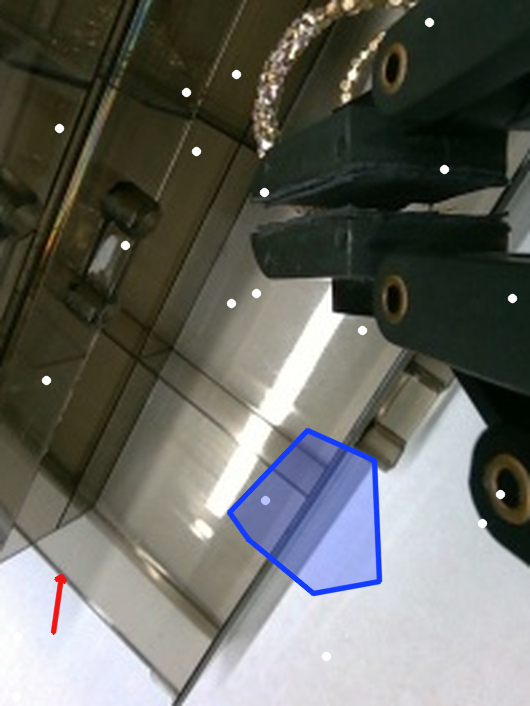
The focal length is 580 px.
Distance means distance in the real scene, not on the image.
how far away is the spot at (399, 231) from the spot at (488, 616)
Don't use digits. Five inches
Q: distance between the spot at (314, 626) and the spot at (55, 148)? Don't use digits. Six inches
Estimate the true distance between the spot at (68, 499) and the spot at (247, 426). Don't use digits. Three inches
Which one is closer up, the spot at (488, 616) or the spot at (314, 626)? The spot at (488, 616)
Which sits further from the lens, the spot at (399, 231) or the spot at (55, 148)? The spot at (55, 148)
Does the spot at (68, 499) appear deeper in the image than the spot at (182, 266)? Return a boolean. True
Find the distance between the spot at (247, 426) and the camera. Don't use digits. Seven inches
